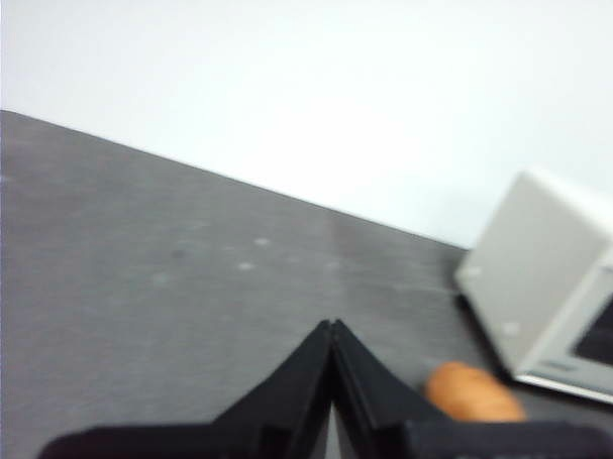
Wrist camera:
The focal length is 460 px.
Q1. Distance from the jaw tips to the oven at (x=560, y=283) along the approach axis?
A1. Something like 313 millimeters.

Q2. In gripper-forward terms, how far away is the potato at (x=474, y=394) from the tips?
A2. The potato at (x=474, y=394): 222 millimeters.

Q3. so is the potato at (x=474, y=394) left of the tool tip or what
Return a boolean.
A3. False

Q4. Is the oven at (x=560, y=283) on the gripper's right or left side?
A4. Right.

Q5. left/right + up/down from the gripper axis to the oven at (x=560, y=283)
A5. Go 229 millimeters right and 129 millimeters down.

